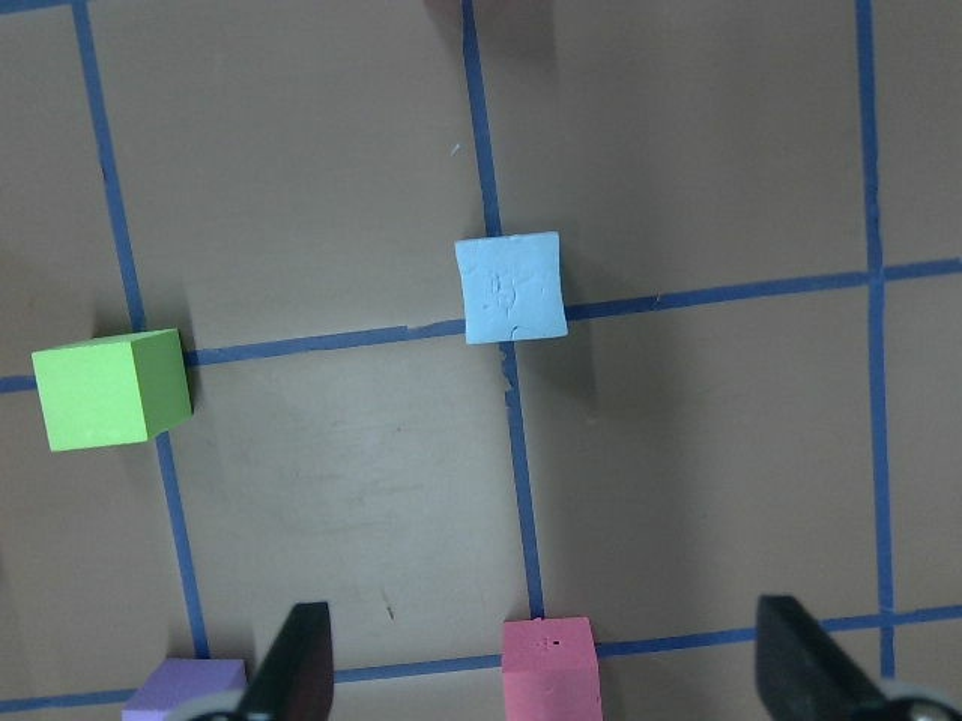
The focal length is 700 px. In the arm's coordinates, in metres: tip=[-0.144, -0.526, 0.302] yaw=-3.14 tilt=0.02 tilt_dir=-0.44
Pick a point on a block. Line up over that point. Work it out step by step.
Block: pixel (111, 391)
Where the gripper would land: (515, 401)
Error right in the image ≈ -0.236 m
Error up in the image ≈ 0.019 m
Image right, in the arm's axes = (cos(yaw), sin(yaw)) = (cos(-3.14), sin(-3.14)) = (-1.000, -0.002)
Image up, in the arm's axes = (-sin(yaw), cos(yaw)) = (0.002, -1.000)
Move = error right · image right + error up · image up = -0.236 · (-1.000, -0.002) + 0.019 · (0.002, -1.000) = (0.236, -0.019) m
New position = tip + move = (-0.144, -0.526) + (0.236, -0.019) = (0.092, -0.545) m
Distance to move = √(0.236² + (-0.019)²) = 0.237 m
Lined up before moving (within 0.02 m)? 0.237 ≥ 0.02, so no
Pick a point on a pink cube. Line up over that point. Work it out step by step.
Pink cube: pixel (549, 660)
Where the gripper would land: (515, 401)
Error right in the image ≈ 0.019 m
Error up in the image ≈ -0.160 m
Image right, in the arm's axes = (cos(yaw), sin(yaw)) = (cos(-3.14), sin(-3.14)) = (-1.000, -0.002)
Image up, in the arm's axes = (-sin(yaw), cos(yaw)) = (0.002, -1.000)
Move = error right · image right + error up · image up = 0.019 · (-1.000, -0.002) + (-0.160) · (0.002, -1.000) = (-0.019, 0.160) m
New position = tip + move = (-0.144, -0.526) + (-0.019, 0.160) = (-0.163, -0.366) m
Distance to move = √((-0.019)² + 0.160²) = 0.161 m
Lined up before moving (within 0.02 m)? 0.161 ≥ 0.02, so no
